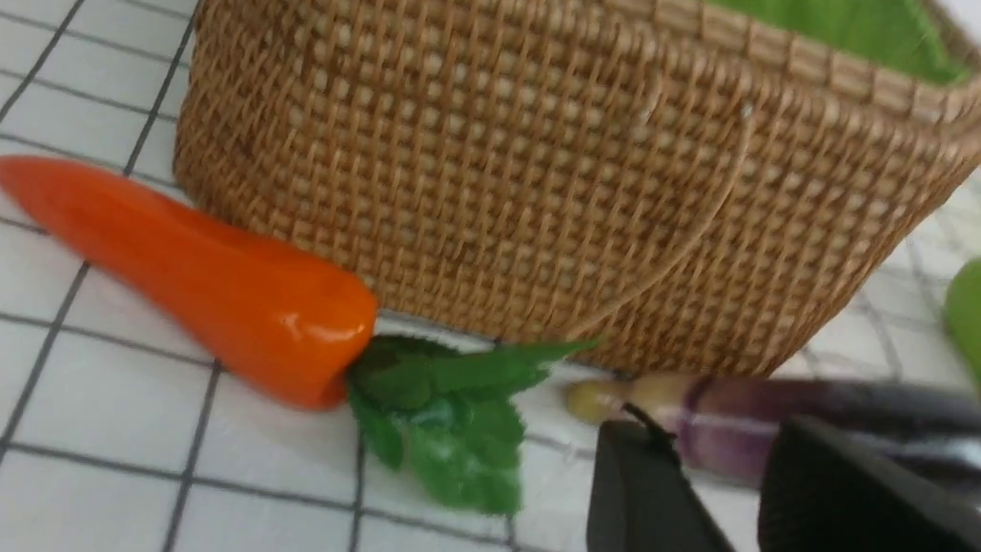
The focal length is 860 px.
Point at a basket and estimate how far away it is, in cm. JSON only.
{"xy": [587, 161], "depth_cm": 24.2}
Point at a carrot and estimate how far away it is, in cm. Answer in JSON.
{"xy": [270, 304], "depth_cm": 24.6}
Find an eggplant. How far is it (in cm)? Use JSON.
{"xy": [918, 423], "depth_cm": 27.9}
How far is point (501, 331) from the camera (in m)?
0.29
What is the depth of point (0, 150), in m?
0.30
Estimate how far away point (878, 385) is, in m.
0.29
